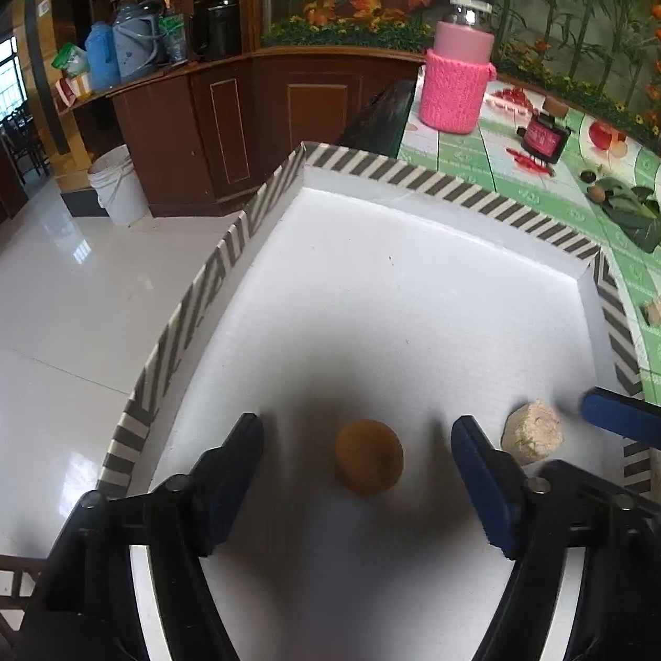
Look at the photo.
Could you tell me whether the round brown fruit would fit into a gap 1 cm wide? Nope
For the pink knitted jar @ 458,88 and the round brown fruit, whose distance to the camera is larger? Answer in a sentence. Out of the pink knitted jar @ 458,88 and the round brown fruit, the one further from the camera is the pink knitted jar.
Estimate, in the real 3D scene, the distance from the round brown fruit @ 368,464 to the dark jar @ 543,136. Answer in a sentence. Measured in 3D, the distance from the round brown fruit to the dark jar @ 543,136 is 43 cm.
